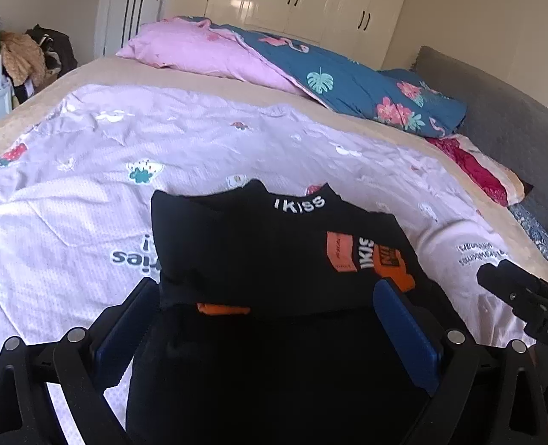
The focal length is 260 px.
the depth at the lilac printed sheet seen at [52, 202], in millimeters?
Roughly 262 mm from the viewpoint.

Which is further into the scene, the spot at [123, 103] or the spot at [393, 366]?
Probably the spot at [123, 103].

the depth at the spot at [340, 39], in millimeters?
It's roughly 2223 mm from the lens.

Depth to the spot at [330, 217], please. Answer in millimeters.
Roughly 415 mm from the viewpoint.

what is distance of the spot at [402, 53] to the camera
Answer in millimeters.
Close to 2154 mm.

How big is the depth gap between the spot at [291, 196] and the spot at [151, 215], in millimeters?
Approximately 136 mm.

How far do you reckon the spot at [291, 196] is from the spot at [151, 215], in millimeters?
Roughly 229 mm in a straight line.

